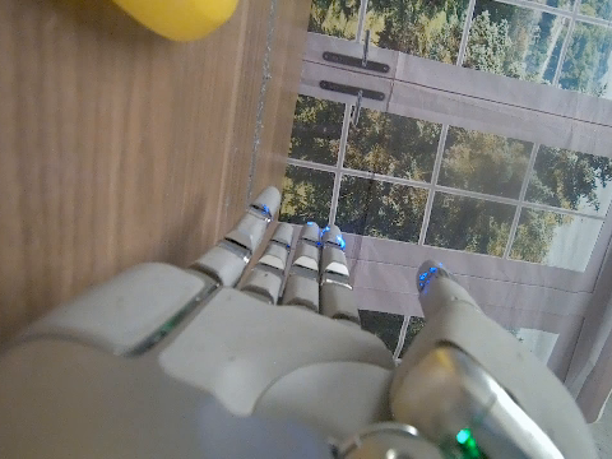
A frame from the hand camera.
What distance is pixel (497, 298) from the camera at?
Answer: 60.6 centimeters.
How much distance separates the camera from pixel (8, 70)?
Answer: 8.2 centimeters.
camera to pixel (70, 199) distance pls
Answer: 10.6 centimeters.
